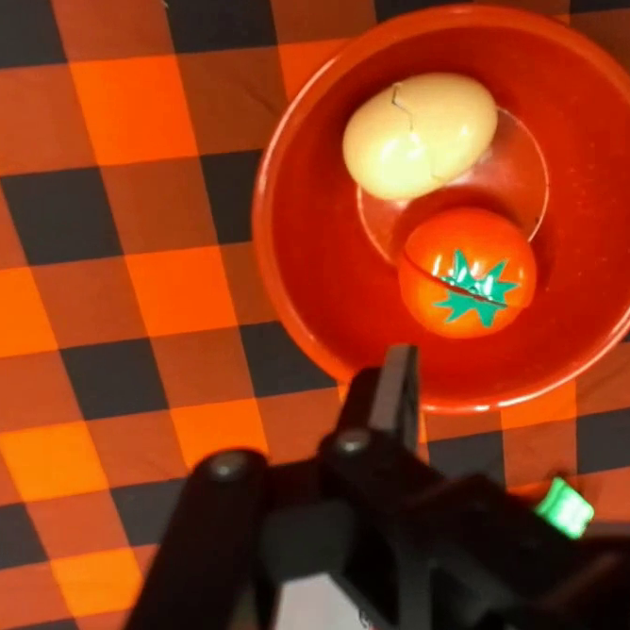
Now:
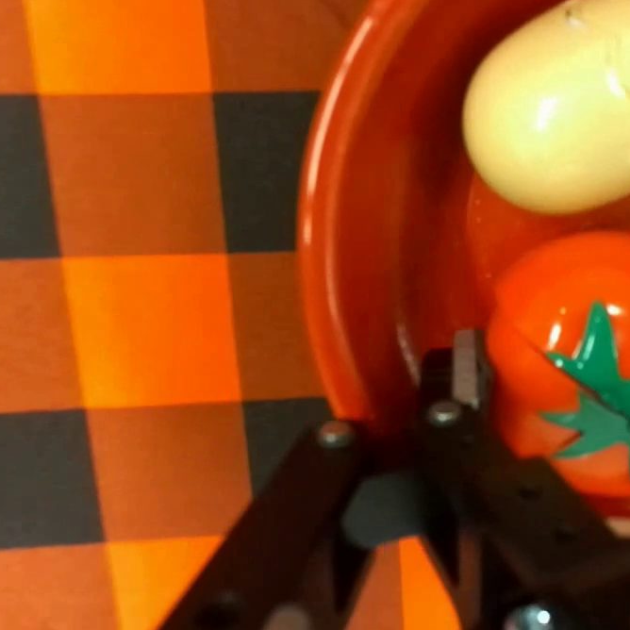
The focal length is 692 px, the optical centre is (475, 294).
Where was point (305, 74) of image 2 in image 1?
[251, 141]
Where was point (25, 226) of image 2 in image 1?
[101, 239]
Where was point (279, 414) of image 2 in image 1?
[260, 331]
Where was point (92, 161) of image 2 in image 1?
[134, 200]
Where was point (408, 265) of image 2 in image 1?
[322, 251]
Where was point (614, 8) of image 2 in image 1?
[409, 126]
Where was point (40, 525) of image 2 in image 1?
[131, 402]
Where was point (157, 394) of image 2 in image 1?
[189, 326]
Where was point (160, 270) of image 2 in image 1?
[182, 257]
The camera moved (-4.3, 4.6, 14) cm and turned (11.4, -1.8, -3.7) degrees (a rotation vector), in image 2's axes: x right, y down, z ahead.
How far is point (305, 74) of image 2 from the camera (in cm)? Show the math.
Match in image 1: (251, 141)
Lens distortion: small
Corrected for the turn = (251, 141) rotated by (-11.4, 1.8, 3.7) degrees = (286, 269)
Shift in y = 269 - 74 = 195 px
Pixels from centre = 269 - 294 = -25 px
Depth = (focal length × move down - pixels from centre × move ahead) / shift = (692 × 4.6 - (-25) × 14) / 195 = (3183.2 - (-350)) / 195 = 3533.2 / 195 = 18.1 cm
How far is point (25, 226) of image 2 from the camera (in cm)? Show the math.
Match in image 1: (101, 239)
Lens distortion: small
Corrected for the turn = (101, 239) rotated by (-11.4, 1.8, 3.7) degrees = (128, 354)
Shift in y = 354 - 226 = 128 px
Pixels from centre = 354 - 294 = 60 px
Depth = (focal length × move down - pixels from centre × move ahead) / shift = (692 × 4.6 - 60 × 14) / 128 = (3183.2 - 840) / 128 = 2343.2 / 128 = 18.3 cm
